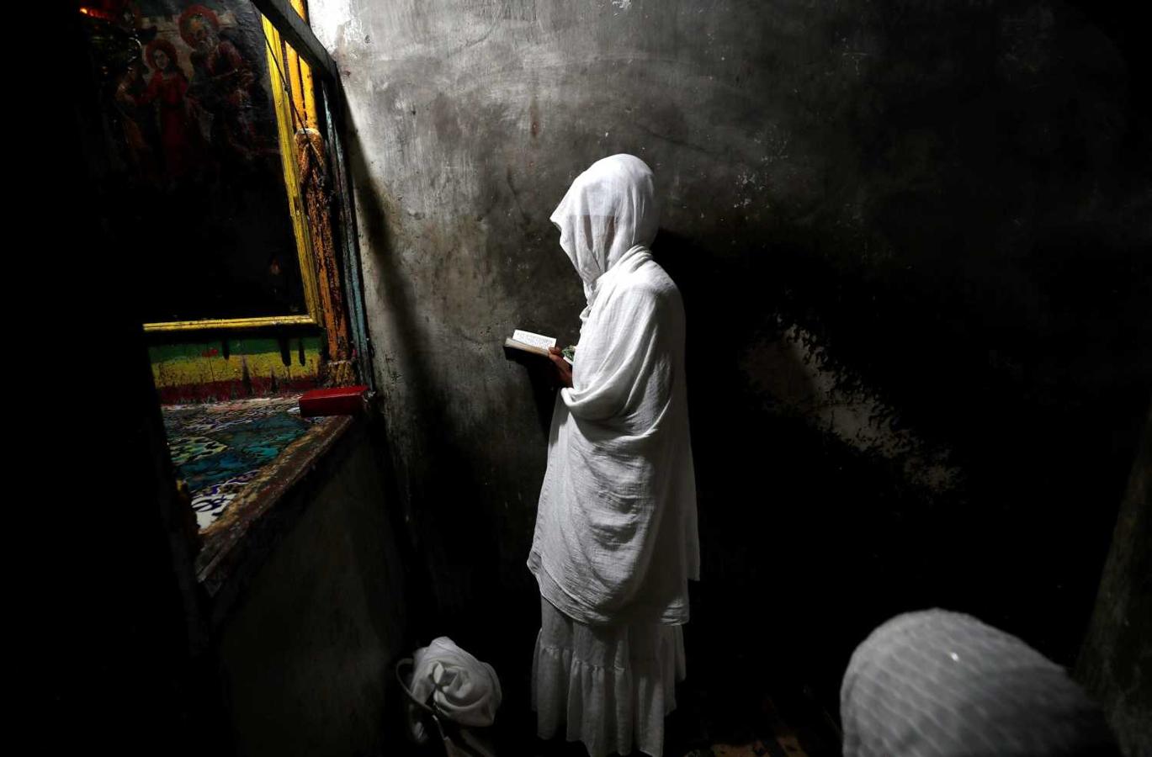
* **measured depth of the window ledge:** 1.31 metres
* **estimated 3D distance, the window ledge near 265,510 to the white head covering near 618,418:** 0.93 metres
